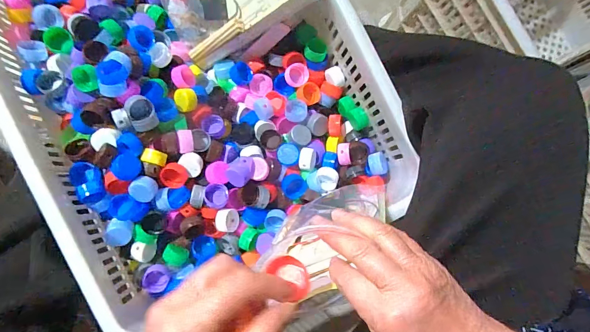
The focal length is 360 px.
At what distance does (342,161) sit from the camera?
517 mm

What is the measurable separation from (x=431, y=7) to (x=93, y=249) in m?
0.602

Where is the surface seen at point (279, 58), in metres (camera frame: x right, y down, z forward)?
(-0.023, -0.161, 0.537)

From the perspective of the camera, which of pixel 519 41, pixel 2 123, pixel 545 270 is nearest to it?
pixel 545 270

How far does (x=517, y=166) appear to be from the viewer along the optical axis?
329mm

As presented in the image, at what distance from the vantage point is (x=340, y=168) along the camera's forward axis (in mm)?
525

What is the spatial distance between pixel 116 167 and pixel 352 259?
33.5 centimetres

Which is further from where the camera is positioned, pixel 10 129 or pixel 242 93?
pixel 242 93

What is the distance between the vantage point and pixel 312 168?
0.525 metres

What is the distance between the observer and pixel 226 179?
0.487 metres

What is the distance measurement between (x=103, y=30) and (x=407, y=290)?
484mm

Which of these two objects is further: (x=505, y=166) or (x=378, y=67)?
(x=378, y=67)

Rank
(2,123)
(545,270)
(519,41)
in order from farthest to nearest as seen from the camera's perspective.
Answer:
(519,41)
(2,123)
(545,270)

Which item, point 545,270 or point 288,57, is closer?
point 545,270

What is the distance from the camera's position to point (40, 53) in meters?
0.473

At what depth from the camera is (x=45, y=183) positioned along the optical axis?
0.401 metres

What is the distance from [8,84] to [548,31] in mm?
992

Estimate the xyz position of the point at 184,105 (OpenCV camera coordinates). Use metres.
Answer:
(-0.154, -0.084, 0.499)

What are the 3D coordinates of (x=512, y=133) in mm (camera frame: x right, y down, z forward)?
(205, -30, 338)

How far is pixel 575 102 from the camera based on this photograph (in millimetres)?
300

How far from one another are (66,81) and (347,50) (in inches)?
14.28

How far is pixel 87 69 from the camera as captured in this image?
0.450 m

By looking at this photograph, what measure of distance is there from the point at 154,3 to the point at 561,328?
25.12 inches
